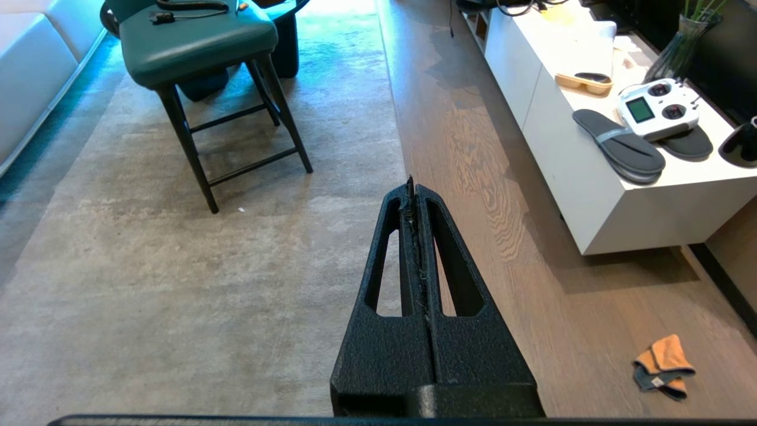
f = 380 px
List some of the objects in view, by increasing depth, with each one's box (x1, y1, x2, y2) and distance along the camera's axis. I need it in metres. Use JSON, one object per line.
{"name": "gray shoe insole", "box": [604, 154, 661, 185], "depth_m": 0.918}
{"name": "gray shoe insole", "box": [572, 109, 665, 176], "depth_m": 0.941}
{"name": "gray shoe insole", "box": [658, 126, 713, 160], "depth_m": 0.960}
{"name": "white remote controller", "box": [617, 79, 699, 141], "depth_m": 0.988}
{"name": "orange and gray cloth", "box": [634, 334, 695, 401], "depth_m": 1.001}
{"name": "white TV cabinet", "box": [466, 9, 757, 255], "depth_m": 1.012}
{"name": "green bar stool", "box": [106, 0, 313, 214], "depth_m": 1.019}
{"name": "glass vase", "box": [643, 15, 714, 83], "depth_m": 1.072}
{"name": "black television", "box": [602, 0, 757, 124], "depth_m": 1.082}
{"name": "white sofa", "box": [0, 0, 104, 176], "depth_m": 1.785}

